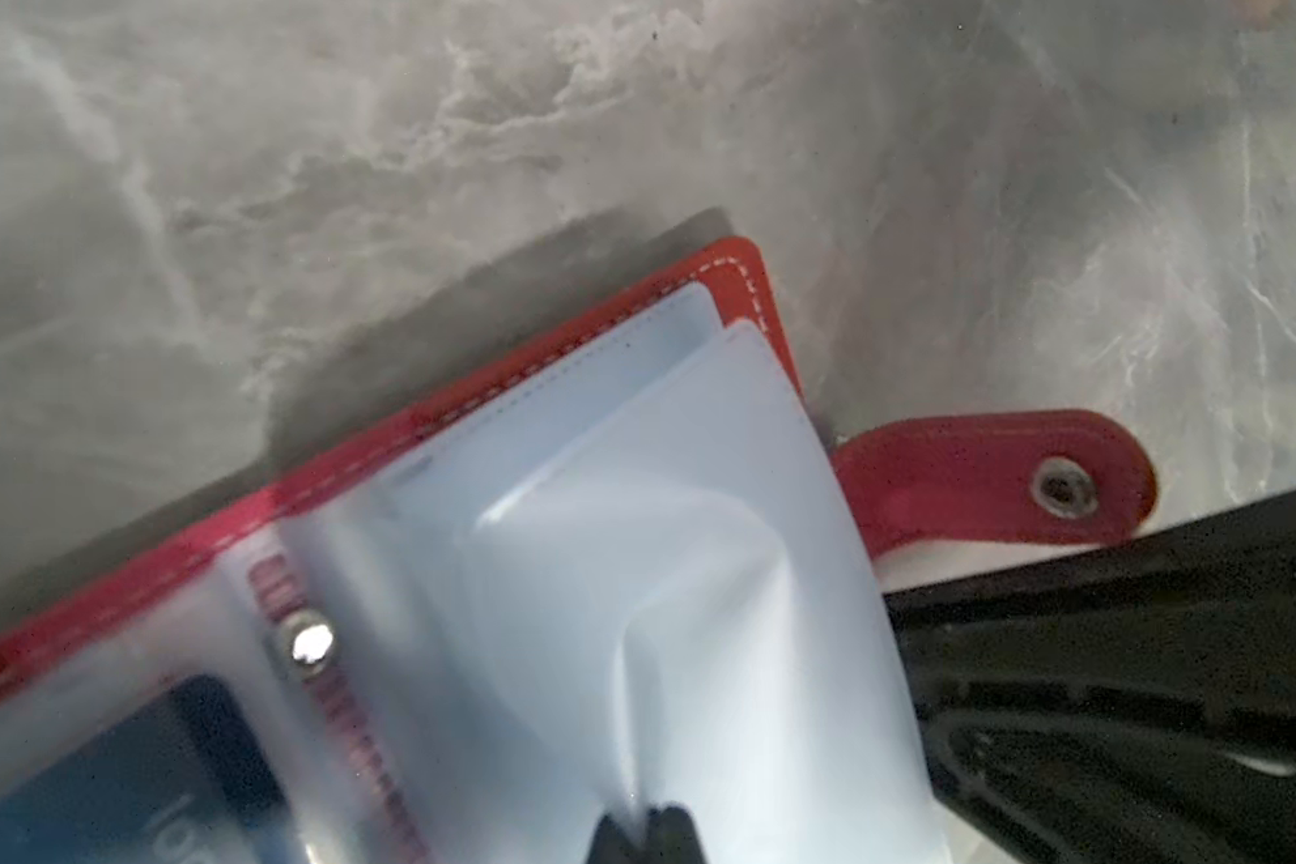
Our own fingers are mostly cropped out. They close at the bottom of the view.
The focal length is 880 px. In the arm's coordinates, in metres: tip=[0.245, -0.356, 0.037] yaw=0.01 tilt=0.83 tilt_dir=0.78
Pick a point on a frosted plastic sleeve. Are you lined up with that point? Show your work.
Frosted plastic sleeve: pixel (739, 544)
Spot straight below the gripper: (565, 806)
Gap right in the picture ~ 0.021 m
Gap up in the picture ~ 0.029 m
Picture right, in the arm's axes = (cos(yaw), sin(yaw)) = (cos(0.01), sin(0.01)) = (1.000, 0.010)
Picture up, in the arm's axes = (-sin(yaw), cos(yaw)) = (-0.010, 1.000)
Move = gap right * picture right + gap up * picture up = 0.021 * (1.000, 0.010) + 0.029 * (-0.010, 1.000) = (0.021, 0.029) m
New position = tip + move = (0.245, -0.356) + (0.021, 0.029) = (0.266, -0.327) m
Distance to move = sqrt(0.021**2 + 0.029**2) = 0.036 m
Lined up (within 0.02 m)? 0.036 >= 0.02, so no
